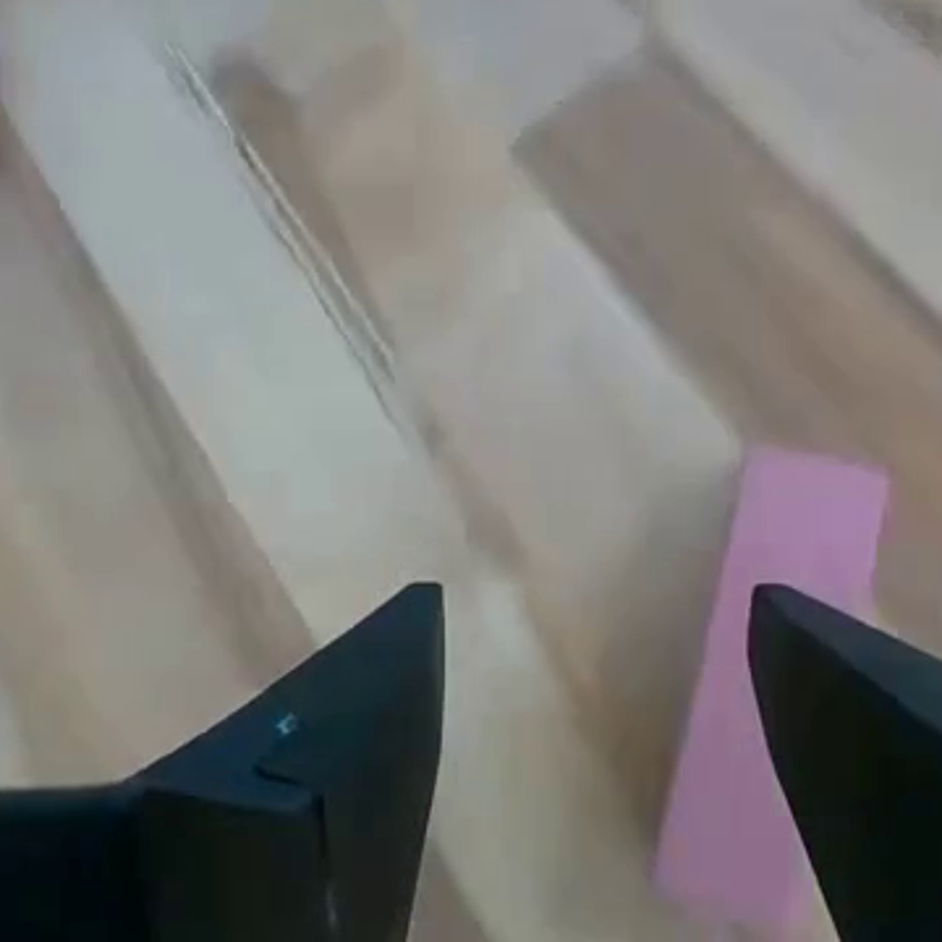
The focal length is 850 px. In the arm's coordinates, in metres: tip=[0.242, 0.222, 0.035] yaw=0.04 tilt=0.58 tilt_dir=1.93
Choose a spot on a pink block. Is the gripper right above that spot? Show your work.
Pink block: pixel (731, 744)
Spot straight below the gripper: (649, 621)
Gap right in the picture ≈ 0.014 m
Gap up in the picture ≈ -0.021 m
Picture right, in the arm's axes = (cos(yaw), sin(yaw)) = (cos(0.04), sin(0.04)) = (0.999, 0.040)
Picture up, in the arm's axes = (-sin(yaw), cos(yaw)) = (-0.040, 0.999)
Move = gap right × picture right + gap up × picture up = 0.014 × (0.999, 0.040) + (-0.021) × (-0.040, 0.999) = (0.015, -0.020) m
Target = tip + move = (0.242, 0.222) + (0.015, -0.020) = (0.257, 0.202) m
Length of the move = √(0.015² + (-0.020)²) = 0.025 m
Lined up (within 0.02 m)? 0.025 ≥ 0.02, so no
